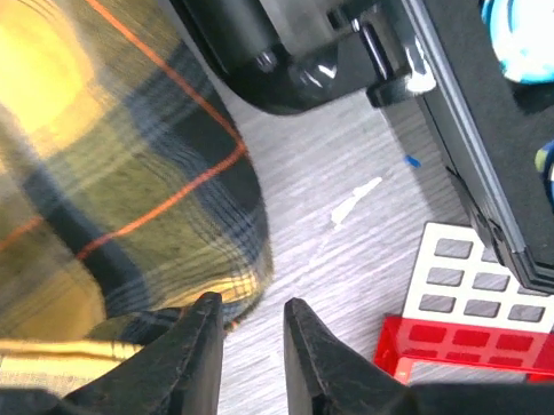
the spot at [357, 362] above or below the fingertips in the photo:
below
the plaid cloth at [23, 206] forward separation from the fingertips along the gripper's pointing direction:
7.0 cm
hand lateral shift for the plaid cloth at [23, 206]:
left by 10.0 cm
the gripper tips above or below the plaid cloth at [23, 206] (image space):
below
